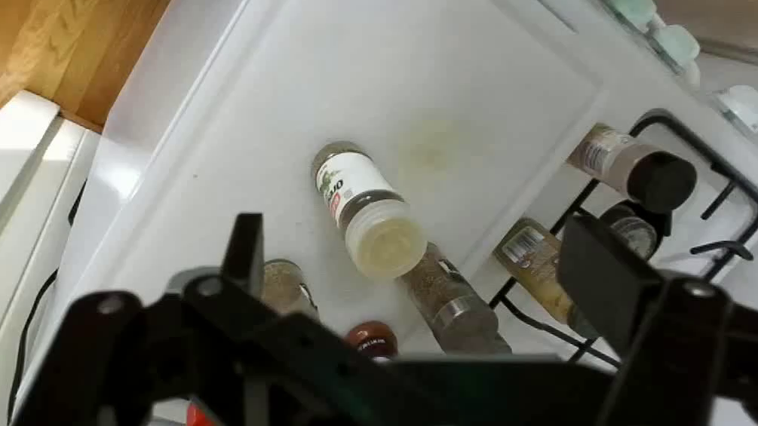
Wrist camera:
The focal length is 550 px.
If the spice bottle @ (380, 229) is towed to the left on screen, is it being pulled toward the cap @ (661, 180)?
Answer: no
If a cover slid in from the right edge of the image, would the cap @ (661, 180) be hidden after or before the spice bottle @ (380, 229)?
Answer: before
